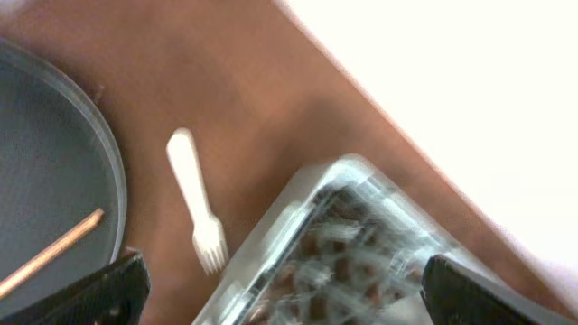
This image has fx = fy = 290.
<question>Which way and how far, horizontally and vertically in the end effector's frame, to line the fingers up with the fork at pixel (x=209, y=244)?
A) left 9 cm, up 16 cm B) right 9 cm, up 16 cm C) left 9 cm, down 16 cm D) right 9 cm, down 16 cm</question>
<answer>C</answer>
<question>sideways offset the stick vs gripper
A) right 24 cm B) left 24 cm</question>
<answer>B</answer>
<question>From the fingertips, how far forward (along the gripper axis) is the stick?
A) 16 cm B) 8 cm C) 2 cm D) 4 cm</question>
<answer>A</answer>
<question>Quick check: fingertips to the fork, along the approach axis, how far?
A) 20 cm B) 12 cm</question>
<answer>A</answer>
